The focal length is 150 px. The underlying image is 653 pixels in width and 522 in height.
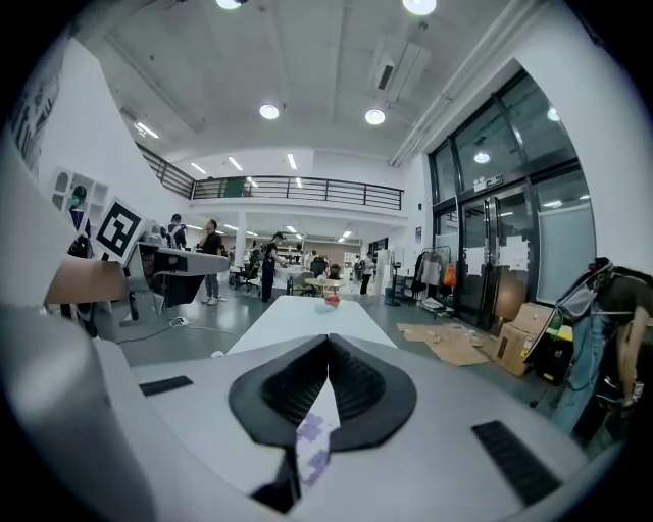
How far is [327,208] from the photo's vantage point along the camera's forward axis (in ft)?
15.25

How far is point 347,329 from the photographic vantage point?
0.69 meters

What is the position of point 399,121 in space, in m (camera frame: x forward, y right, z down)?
(3.319, 2.009, -3.948)

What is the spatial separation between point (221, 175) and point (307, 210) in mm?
3743

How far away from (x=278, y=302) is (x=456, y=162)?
4.65 metres

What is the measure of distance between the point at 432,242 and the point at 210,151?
7.69 meters

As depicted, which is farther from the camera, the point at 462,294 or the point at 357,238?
the point at 357,238

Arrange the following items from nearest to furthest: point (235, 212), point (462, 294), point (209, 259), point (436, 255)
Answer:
point (209, 259) → point (462, 294) → point (436, 255) → point (235, 212)

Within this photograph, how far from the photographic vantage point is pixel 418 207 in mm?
3932

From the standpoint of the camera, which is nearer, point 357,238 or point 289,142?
point 289,142

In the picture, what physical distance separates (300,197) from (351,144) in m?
2.46

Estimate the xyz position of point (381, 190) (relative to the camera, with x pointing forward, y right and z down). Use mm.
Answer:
(4740, 1717, -2295)

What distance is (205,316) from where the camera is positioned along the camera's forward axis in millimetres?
2120

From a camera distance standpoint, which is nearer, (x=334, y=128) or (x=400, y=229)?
(x=334, y=128)

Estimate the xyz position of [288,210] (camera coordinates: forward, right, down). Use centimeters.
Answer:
(460.9, -128.9, -151.7)

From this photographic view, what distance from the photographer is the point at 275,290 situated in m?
3.69

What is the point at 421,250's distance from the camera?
148.04 inches

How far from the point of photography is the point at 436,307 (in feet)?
10.09

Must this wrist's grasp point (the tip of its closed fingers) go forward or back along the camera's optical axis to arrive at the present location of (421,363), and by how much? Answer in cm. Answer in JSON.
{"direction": "back", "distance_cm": 4.7}

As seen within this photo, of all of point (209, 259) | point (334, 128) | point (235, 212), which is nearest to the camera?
point (209, 259)

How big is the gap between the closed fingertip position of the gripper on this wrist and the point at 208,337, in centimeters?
239.4

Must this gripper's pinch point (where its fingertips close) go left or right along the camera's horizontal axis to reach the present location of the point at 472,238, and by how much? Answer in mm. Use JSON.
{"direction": "right", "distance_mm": 3017}

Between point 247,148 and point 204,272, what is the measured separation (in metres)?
6.02

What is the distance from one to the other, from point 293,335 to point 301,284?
2.56 meters

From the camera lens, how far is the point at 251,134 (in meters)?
3.79

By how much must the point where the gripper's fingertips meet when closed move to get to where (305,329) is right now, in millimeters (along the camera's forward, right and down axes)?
(534, -99, 261)

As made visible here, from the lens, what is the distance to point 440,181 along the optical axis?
343.9cm
